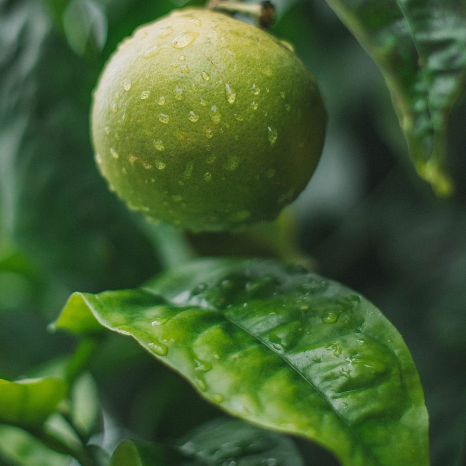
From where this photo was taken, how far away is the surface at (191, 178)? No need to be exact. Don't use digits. Eight inches.
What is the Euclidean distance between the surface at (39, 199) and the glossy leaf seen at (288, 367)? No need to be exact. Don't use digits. Five inches.
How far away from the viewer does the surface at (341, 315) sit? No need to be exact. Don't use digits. Eight inches.
